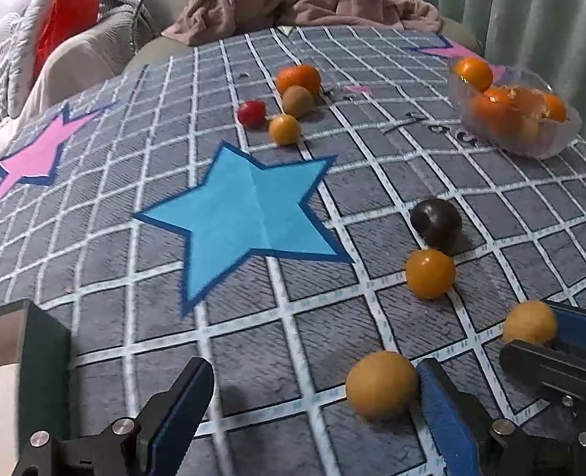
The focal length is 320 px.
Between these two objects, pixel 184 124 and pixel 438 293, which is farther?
pixel 184 124

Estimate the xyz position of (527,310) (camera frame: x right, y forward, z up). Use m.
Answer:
(0.098, 0.104, -0.027)

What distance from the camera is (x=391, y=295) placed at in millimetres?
140

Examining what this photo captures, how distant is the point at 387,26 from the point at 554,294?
0.777m

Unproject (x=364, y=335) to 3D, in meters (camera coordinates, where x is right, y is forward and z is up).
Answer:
(0.030, 0.128, -0.041)

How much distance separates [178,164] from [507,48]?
2.913ft

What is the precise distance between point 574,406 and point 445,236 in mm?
99

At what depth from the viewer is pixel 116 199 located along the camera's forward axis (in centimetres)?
20.3

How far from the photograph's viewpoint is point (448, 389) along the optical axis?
0.082 metres

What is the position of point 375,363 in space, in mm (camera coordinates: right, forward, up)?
(28, 101, -43)

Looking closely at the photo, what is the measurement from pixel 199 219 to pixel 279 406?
0.373 ft

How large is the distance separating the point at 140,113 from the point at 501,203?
33.3 cm

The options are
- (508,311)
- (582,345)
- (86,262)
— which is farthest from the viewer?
(86,262)

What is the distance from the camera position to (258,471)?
0.313 feet

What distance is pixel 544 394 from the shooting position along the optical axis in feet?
0.261

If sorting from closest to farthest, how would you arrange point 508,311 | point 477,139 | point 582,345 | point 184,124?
point 582,345 < point 508,311 < point 477,139 < point 184,124

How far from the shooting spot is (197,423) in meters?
0.090

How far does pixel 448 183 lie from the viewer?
0.184m

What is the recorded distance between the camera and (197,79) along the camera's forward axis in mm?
329

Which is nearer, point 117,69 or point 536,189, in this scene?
point 536,189

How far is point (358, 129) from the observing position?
0.227 metres

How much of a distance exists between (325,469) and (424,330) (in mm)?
73

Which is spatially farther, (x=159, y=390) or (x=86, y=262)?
(x=86, y=262)
